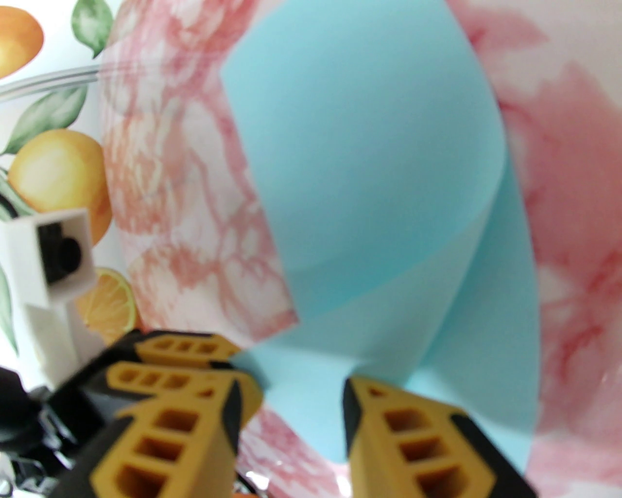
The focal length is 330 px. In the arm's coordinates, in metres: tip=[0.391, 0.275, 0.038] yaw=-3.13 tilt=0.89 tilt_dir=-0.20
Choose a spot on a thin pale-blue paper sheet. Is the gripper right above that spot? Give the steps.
Thin pale-blue paper sheet: pixel (370, 127)
Spot straight below the gripper: (330, 382)
Gap right in the image ~ -0.004 m
Gap up in the image ~ 0.078 m
Image right, in the arm's axes = (cos(yaw), sin(yaw)) = (cos(-3.13), sin(-3.13)) = (-1.000, -0.012)
Image up, in the arm's axes = (-sin(yaw), cos(yaw)) = (0.012, -1.000)
Move = gap right * image right + gap up * image up = -0.004 * (-1.000, -0.012) + 0.078 * (0.012, -1.000) = (0.005, -0.078) m
Target = tip + move = (0.391, 0.275) + (0.005, -0.078) = (0.396, 0.197) m
Length of the move = sqrt(0.005**2 + (-0.078)**2) = 0.078 m
Lined up (within 0.02 m)? 0.078 >= 0.02, so no
